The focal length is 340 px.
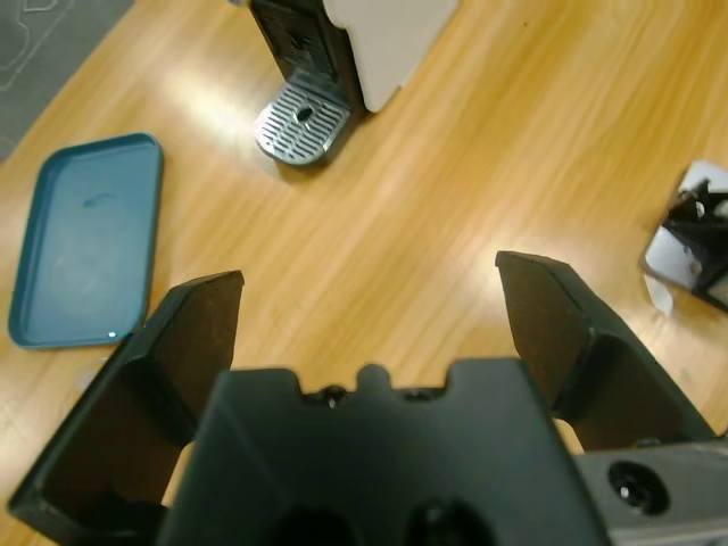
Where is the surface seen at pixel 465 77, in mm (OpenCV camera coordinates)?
(96, -220, 342)

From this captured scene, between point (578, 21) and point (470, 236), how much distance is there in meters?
0.26

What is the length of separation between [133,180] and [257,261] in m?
0.19

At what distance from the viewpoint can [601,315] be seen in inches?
3.00

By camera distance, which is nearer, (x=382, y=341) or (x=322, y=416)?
(x=322, y=416)

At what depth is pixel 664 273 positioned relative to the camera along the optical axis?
0.863 ft

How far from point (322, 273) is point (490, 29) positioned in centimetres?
31.1

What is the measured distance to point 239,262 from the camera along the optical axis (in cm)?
33.7

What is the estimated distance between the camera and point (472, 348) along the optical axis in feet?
0.93

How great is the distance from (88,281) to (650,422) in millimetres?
464

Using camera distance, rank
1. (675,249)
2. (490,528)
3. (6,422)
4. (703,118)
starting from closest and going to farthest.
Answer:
(490,528) → (675,249) → (703,118) → (6,422)

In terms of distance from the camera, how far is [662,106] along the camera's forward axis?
0.991 feet

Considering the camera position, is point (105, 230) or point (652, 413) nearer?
point (652, 413)

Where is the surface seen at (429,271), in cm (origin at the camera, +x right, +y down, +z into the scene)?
(5.2, -2.1, 30.4)

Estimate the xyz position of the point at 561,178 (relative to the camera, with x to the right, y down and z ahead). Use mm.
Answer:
(171, -105, 303)

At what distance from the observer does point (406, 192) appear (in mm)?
325

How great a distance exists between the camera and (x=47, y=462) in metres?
0.05

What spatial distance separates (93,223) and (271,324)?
249mm

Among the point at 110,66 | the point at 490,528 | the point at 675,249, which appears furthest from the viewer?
the point at 110,66

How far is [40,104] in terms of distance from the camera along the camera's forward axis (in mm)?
1568

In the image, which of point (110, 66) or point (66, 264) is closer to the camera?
point (66, 264)

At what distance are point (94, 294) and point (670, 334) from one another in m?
0.53

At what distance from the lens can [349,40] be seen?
26.4cm
